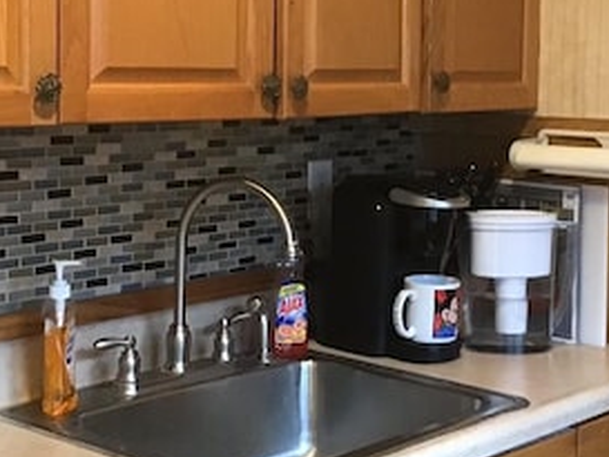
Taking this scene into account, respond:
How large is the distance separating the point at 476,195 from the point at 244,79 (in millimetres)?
722

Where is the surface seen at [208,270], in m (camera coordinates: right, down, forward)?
(-0.17, 0.07, 2.21)

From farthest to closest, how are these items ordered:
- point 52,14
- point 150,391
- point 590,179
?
point 590,179 → point 150,391 → point 52,14

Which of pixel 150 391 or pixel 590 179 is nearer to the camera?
pixel 150 391

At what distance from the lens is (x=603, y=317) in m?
2.32

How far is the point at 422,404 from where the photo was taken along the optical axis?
203cm

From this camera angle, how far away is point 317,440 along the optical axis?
7.07 feet

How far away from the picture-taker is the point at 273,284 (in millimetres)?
2287

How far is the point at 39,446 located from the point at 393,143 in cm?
111

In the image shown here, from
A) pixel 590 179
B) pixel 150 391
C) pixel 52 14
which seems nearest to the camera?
pixel 52 14

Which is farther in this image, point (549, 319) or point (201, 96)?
point (549, 319)

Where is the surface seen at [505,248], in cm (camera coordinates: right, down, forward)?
(35, 3, 220)

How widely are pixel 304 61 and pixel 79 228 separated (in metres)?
0.44

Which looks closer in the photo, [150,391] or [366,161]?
[150,391]

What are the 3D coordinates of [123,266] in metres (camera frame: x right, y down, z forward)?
(-0.29, 0.06, 2.05)

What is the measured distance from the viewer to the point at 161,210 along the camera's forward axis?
211 centimetres

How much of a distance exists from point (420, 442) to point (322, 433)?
1.53 feet

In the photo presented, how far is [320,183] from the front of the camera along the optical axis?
2.42 metres

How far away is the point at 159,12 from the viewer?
1682mm

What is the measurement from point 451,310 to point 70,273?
647 mm

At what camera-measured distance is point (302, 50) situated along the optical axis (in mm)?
1901

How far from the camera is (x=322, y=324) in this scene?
2.31 metres

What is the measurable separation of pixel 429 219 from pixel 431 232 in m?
0.03
